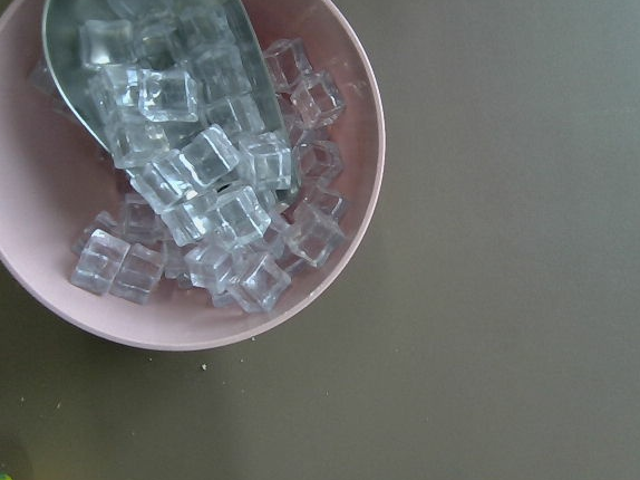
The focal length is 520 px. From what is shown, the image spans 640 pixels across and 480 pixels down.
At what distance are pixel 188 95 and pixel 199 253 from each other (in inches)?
3.05

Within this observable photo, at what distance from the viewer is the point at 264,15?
0.936 ft

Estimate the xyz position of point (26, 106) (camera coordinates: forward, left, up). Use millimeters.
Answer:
(269, 154, 70)

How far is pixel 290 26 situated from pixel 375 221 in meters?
0.134

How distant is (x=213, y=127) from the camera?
0.805ft

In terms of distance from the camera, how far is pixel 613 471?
355mm

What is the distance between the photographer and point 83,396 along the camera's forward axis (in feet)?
1.122

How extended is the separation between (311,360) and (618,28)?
30.5cm

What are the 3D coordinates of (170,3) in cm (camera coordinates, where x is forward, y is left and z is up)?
(25.0, 7.3, 11.5)

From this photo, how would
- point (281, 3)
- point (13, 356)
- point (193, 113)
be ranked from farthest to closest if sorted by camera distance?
point (13, 356) → point (281, 3) → point (193, 113)

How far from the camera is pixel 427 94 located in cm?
34.3

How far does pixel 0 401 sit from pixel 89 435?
2.46 inches

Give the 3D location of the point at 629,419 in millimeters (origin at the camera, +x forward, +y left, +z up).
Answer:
(354, -213, -123)

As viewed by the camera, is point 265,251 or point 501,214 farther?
point 501,214

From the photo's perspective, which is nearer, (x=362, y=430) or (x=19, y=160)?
(x=19, y=160)

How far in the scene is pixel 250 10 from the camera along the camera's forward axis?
0.288 metres

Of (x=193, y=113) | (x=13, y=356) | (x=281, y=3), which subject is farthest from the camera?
(x=13, y=356)

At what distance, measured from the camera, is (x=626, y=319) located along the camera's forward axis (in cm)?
35.2

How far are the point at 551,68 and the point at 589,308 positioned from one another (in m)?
0.165

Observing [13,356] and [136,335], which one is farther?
[13,356]

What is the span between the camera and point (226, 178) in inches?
9.84

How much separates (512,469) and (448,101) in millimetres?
254

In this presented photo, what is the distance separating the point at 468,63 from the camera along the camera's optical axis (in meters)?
0.343
